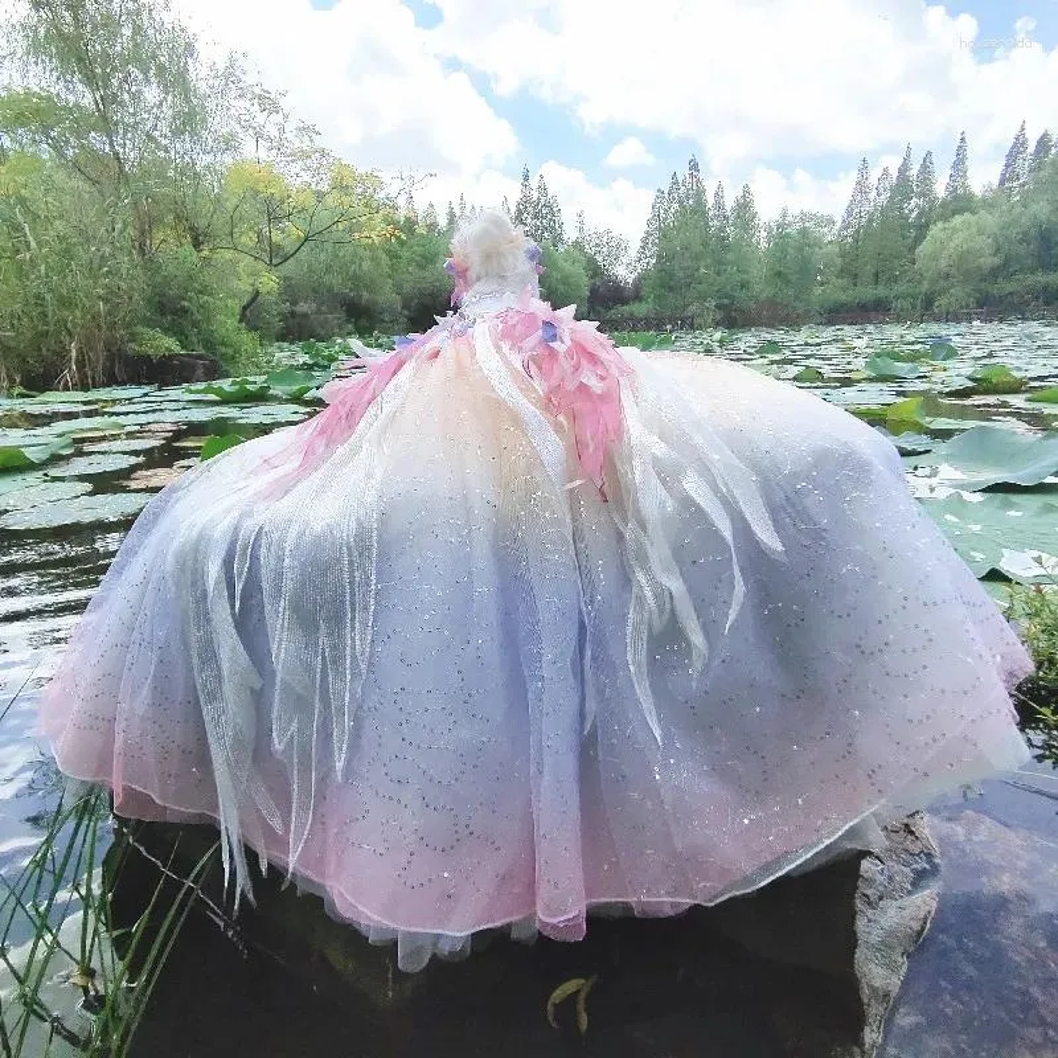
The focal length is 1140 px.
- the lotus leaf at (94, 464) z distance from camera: 3.1 metres
